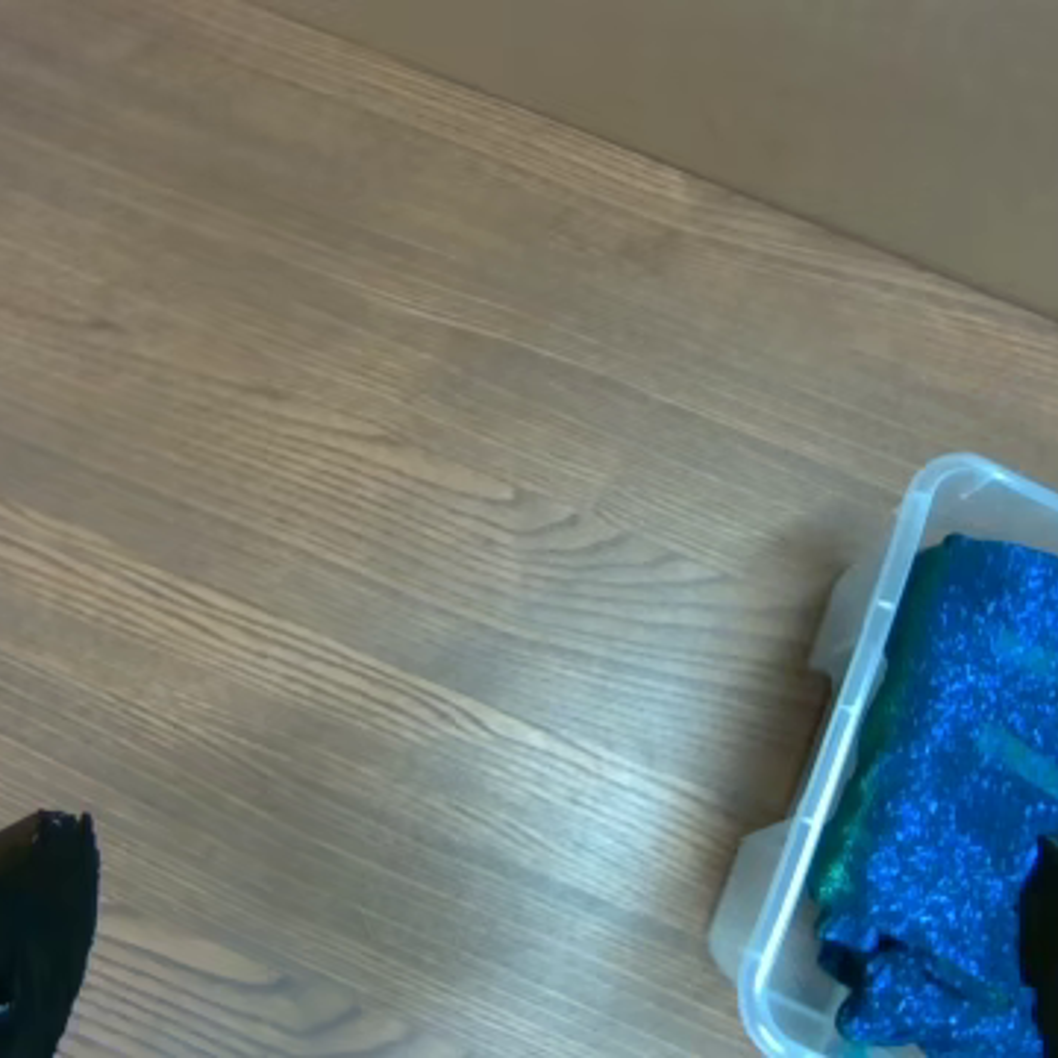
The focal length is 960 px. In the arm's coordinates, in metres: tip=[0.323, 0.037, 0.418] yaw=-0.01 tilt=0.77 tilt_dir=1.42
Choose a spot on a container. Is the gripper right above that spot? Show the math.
Container: pixel (847, 712)
Spot straight below the gripper: (445, 843)
Offset right in the picture ≈ 0.166 m
Offset up in the picture ≈ 0.055 m
Picture right, in the arm's axes = (cos(yaw), sin(yaw)) = (cos(-0.01), sin(-0.01)) = (1.000, -0.010)
Picture up, in the arm's axes = (-sin(yaw), cos(yaw)) = (0.010, 1.000)
Move = offset right × picture right + offset up × picture up = 0.166 × (1.000, -0.010) + 0.055 × (0.010, 1.000) = (0.167, 0.053) m
Target = tip + move = (0.323, 0.037) + (0.167, 0.053) = (0.490, 0.090) m
Length of the move = √(0.167² + 0.053²) = 0.175 m
Lined up (within 0.02 m)? 0.175 ≥ 0.02, so no
